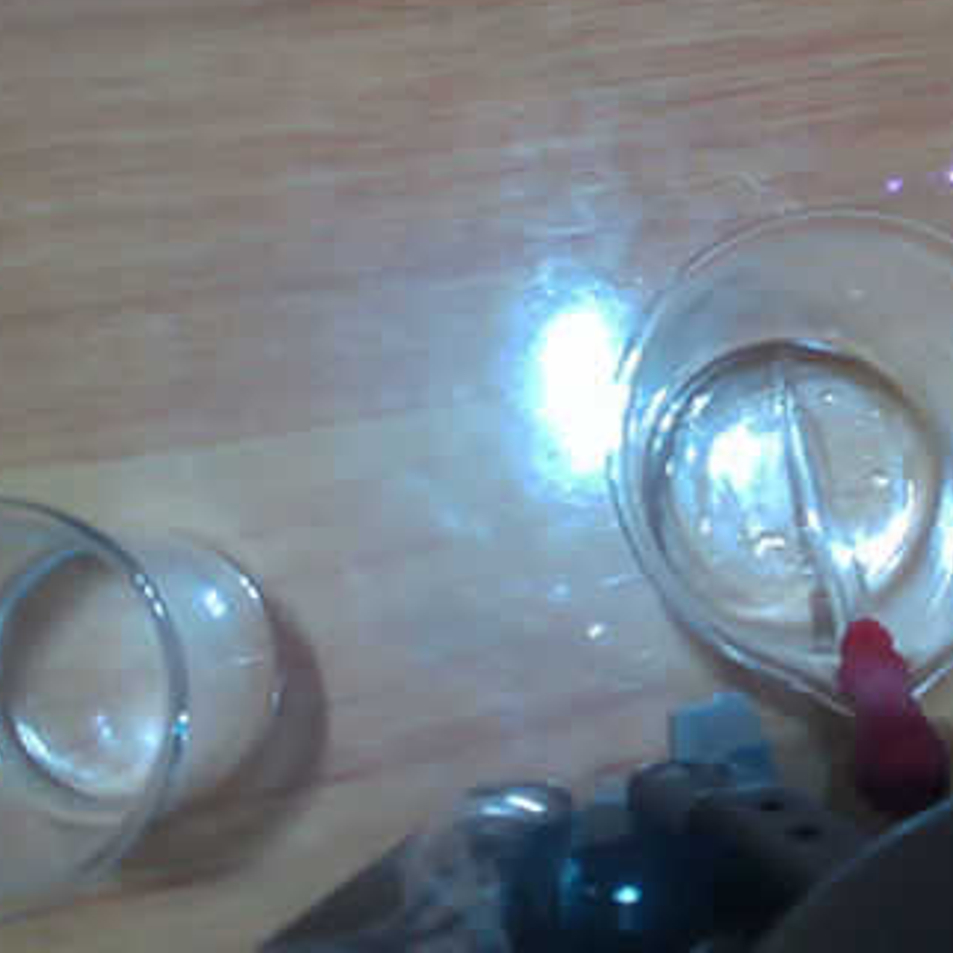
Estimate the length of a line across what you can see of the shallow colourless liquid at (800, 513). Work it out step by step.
Real span ≈ 6.8 cm
Edge pixels: (751, 624), (867, 365)
Span in the image = √((867 − 751)² + (624 − 365)²) = 284 px
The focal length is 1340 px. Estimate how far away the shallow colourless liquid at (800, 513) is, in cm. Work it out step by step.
Distance = focal length × real span / span in the image = 1340 × 6.8 / 284 = 32.1 cm
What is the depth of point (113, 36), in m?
0.335
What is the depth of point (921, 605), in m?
0.316
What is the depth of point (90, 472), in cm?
32.5
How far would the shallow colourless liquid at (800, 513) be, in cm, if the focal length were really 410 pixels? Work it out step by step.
Distance = focal length × real span / span in the image = 410 × 6.8 / 284 = 9.8 cm
